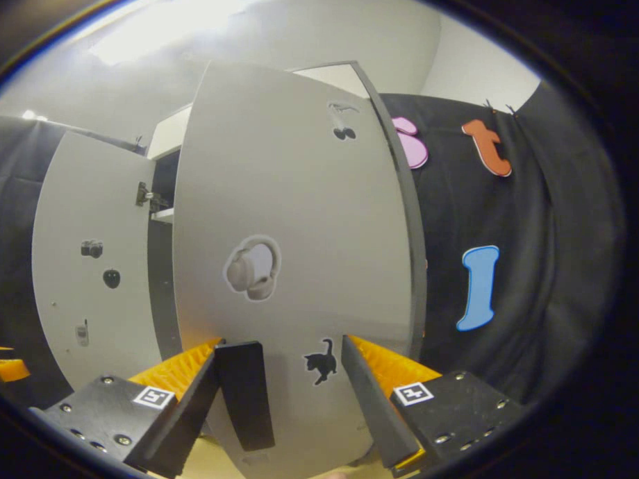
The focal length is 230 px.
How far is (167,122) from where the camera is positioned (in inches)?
15.47

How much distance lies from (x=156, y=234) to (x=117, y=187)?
16.2cm

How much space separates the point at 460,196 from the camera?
0.60m

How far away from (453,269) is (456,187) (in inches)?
11.24

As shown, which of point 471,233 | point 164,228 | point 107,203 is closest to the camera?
point 107,203

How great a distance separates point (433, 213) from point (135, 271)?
0.79 meters

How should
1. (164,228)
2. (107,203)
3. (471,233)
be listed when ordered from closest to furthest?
(107,203), (164,228), (471,233)

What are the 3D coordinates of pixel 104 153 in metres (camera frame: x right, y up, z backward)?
(-0.412, 0.208, -0.253)

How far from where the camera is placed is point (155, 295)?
1.243 ft

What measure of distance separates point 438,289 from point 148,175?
869 mm

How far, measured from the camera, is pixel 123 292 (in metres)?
0.29

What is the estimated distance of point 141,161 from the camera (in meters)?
0.35

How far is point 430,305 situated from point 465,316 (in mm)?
159

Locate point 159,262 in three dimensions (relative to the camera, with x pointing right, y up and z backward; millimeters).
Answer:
(-363, -58, -410)

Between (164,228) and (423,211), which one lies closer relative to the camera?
(164,228)

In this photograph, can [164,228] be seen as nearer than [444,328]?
Yes

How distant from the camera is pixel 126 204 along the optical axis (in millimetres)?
322

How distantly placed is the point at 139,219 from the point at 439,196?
799mm

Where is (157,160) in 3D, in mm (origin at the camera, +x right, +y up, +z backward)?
(-374, 225, -395)

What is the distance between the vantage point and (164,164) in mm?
420

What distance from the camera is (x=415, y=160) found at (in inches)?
24.49

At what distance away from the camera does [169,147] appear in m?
0.38

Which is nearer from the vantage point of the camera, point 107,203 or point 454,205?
point 107,203
